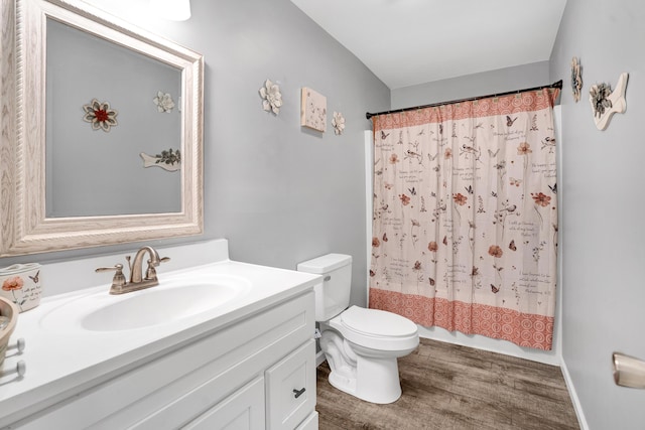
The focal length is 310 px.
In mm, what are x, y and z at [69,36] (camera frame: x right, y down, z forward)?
(-801, -564, 983)

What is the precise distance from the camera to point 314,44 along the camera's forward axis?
2.14 meters

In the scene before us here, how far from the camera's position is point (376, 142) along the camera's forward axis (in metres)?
2.83

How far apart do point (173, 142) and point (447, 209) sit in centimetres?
206

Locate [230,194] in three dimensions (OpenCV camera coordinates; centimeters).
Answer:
(-45, -10, 152)

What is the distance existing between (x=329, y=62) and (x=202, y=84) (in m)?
1.22

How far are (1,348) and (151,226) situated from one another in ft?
2.40

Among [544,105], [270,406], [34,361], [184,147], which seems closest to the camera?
[34,361]

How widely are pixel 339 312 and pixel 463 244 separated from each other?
1.15 meters

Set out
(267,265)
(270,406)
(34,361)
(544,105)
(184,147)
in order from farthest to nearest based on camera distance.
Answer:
1. (544,105)
2. (267,265)
3. (184,147)
4. (270,406)
5. (34,361)

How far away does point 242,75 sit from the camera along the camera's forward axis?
5.19ft

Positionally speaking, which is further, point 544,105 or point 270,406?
point 544,105

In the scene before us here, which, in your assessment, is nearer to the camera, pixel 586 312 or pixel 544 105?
pixel 586 312

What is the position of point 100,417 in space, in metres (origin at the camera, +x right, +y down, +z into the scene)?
(-0.42, 0.38, 0.59)

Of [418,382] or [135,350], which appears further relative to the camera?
[418,382]

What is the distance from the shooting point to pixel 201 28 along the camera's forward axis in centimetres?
137

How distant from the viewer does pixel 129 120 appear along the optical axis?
3.78 ft

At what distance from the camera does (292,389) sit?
1120 millimetres

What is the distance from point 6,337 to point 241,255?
1.10 m

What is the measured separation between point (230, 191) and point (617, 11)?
1.61 metres

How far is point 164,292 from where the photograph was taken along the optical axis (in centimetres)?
109

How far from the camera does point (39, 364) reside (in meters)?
0.57

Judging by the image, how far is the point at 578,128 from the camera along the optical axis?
1.67 m
